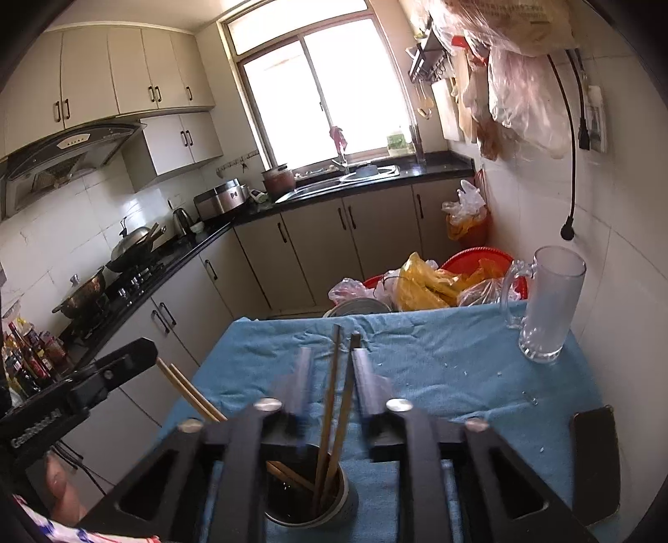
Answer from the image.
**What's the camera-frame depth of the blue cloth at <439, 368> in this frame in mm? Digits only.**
338

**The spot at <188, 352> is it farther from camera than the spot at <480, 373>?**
Yes

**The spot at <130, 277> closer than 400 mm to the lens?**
No

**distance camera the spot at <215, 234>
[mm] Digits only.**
1367

